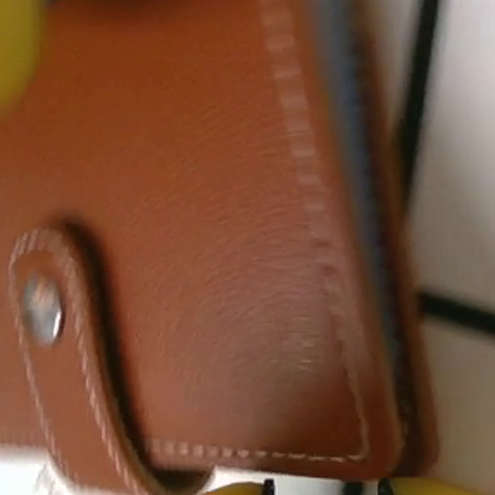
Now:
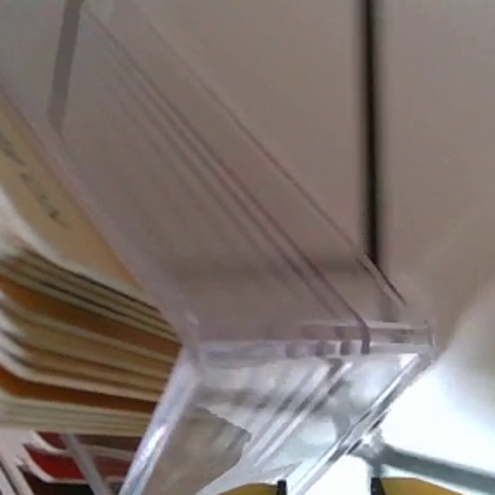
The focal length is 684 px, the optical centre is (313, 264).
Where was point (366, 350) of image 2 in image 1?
moved
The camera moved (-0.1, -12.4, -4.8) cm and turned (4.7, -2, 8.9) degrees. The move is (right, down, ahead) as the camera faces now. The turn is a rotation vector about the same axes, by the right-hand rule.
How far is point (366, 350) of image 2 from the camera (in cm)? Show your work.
Same point in image 1: it moved, so can't triangulate
Depth ≈ 10.6 cm
